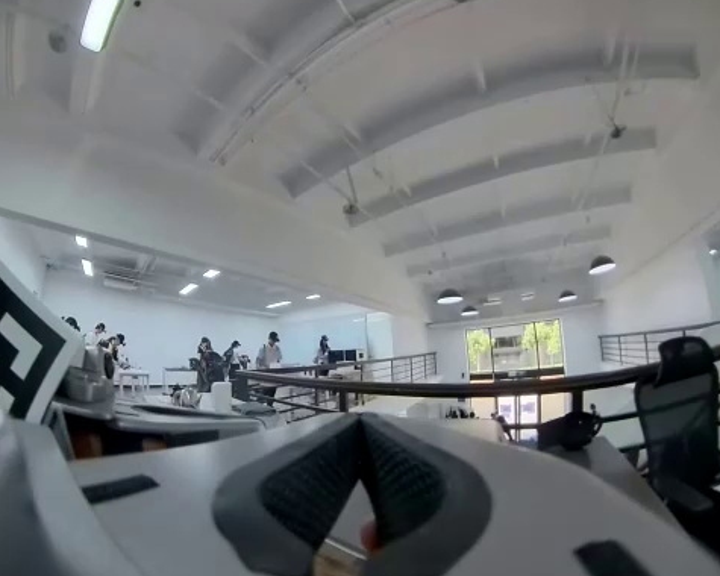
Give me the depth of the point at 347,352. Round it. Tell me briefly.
It's 507 cm away.
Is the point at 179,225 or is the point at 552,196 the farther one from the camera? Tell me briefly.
The farther one is the point at 552,196.
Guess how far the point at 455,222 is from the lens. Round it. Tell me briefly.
458 cm from the camera.
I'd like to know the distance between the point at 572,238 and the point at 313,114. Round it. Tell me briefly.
I'd say 583 cm.
